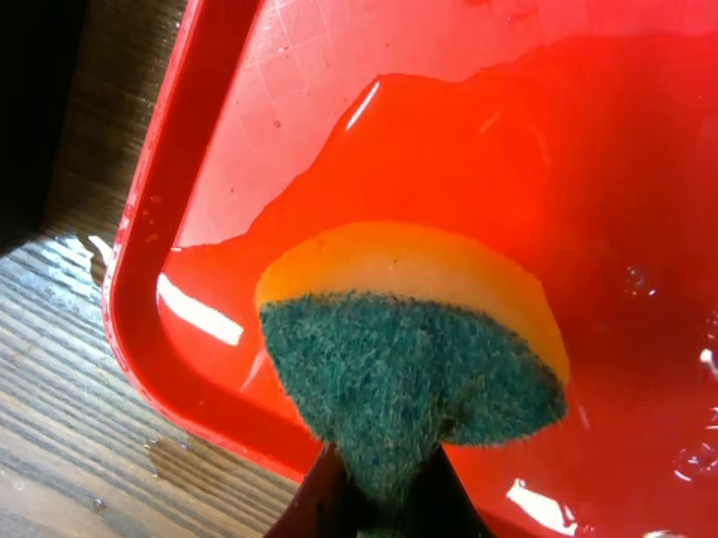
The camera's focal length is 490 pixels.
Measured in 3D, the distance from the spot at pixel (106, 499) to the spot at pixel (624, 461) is 0.229 m.
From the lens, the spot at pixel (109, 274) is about 0.172 m away.
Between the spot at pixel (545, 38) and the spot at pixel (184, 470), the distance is 0.221 m.
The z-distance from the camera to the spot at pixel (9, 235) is 0.171 m.
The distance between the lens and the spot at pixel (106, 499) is 0.232 m.
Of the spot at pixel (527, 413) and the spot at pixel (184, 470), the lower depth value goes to the spot at pixel (527, 413).
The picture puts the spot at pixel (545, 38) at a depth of 0.142 m.
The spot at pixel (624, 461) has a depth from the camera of 0.181 m.
